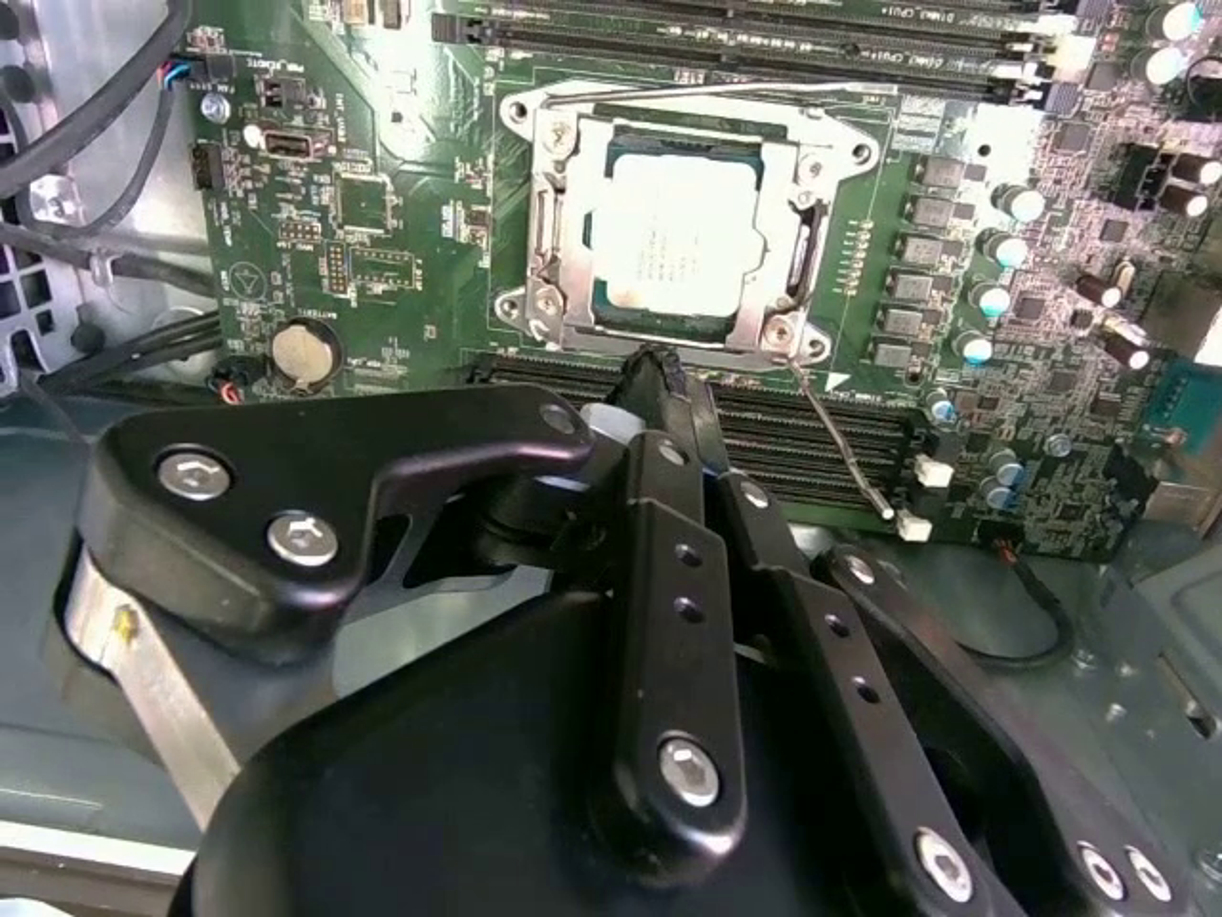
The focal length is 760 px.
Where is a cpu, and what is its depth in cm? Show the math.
Position in the image: (684, 239)
Opposite edges: (591, 228), (762, 243)
Apparent span = √((762 - 591)² + (243 - 228)²) = 172 px
True span ≈ 4.8 cm
Distance from the camera = focal length · true span / apparent span = 760 · 4.8 / 172 = 21.2 cm
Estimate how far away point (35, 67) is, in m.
0.231
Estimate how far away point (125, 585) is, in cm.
7.2
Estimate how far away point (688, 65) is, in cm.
19.8
